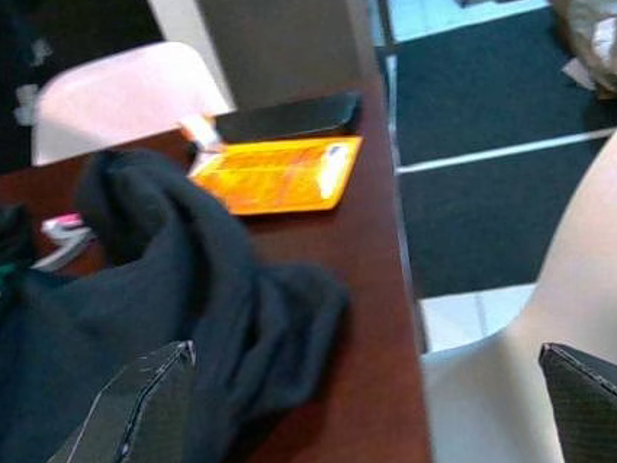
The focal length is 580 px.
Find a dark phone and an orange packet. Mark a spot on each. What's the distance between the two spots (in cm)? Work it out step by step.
Dark phone: pixel (292, 116), depth: about 58.0 cm
Orange packet: pixel (276, 173), depth: about 49.3 cm
Difference in the image plane: about 7.2 cm
Depth difference = 58.0 - 49.3 = 8.7 cm
Total distance = sqrt(difference in the image plane^2 + depth difference^2) = sqrt(7.2^2 + 8.7^2) = 11.3 cm
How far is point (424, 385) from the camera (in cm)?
28.3
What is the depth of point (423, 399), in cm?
27.5
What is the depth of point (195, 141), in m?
0.577
